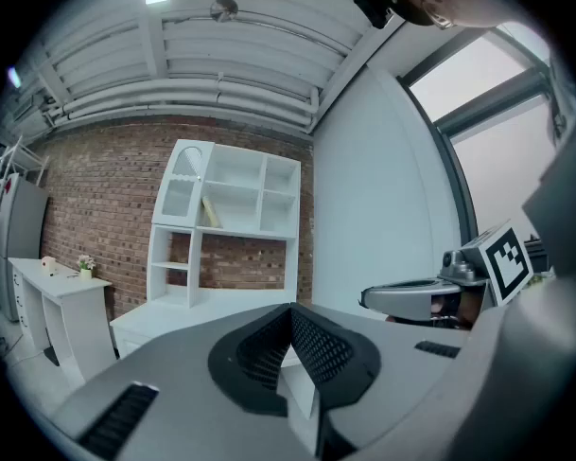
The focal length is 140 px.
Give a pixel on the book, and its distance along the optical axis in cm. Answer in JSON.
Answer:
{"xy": [209, 213], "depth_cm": 87.1}

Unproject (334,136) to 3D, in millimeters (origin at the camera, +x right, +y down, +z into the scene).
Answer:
(457, -937, 1235)

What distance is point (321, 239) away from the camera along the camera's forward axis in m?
1.320

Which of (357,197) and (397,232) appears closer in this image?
(397,232)

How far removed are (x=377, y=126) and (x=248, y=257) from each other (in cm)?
143.4

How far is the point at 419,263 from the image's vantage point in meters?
0.520

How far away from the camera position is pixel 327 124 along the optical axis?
4.408 ft

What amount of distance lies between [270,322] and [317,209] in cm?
140.8

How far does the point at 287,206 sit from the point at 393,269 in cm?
93.7

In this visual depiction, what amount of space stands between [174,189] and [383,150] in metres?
1.386

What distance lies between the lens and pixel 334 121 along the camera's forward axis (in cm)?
123.6

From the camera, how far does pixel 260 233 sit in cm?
95.5

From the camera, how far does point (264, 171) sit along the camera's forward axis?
103.8 cm

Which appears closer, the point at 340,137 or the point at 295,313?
the point at 295,313

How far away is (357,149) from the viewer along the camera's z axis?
95.3cm

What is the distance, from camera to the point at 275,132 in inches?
59.03

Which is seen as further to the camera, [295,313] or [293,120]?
[293,120]

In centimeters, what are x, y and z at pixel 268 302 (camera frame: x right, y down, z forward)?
(-16.3, 58.5, 108.3)
